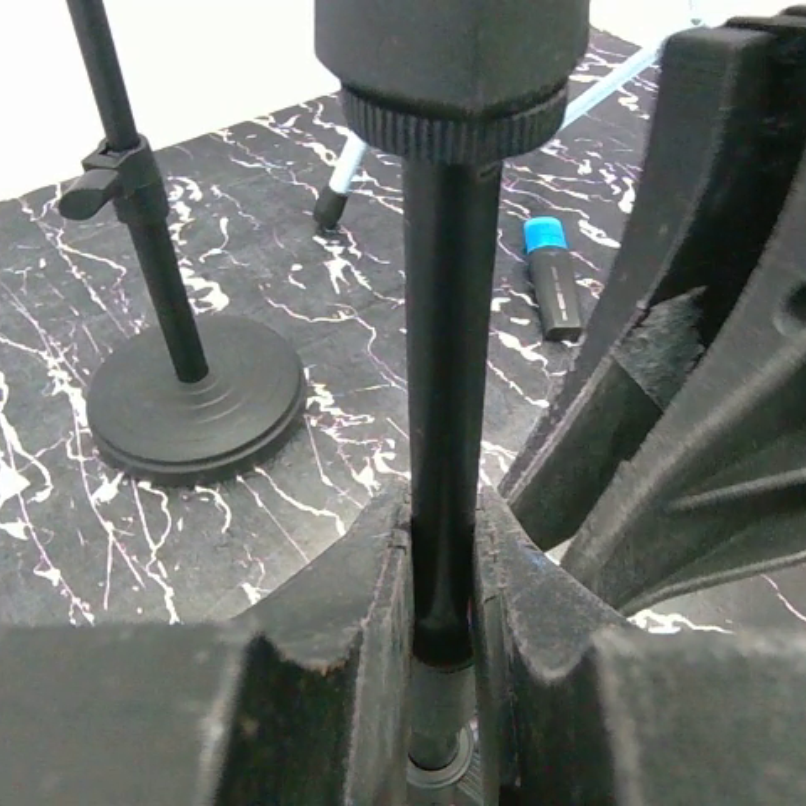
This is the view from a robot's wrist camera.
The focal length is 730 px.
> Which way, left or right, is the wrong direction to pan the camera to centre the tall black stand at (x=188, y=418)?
Right
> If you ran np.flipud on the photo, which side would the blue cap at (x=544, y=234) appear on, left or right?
Right
